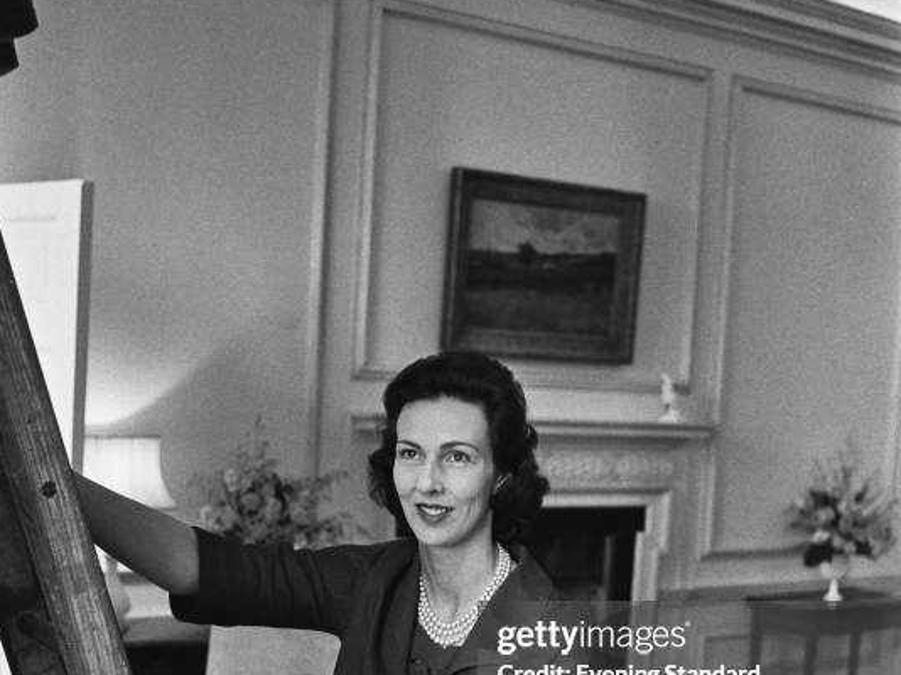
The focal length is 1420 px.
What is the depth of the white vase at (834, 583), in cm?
716.8
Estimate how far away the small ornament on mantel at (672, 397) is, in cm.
674.6
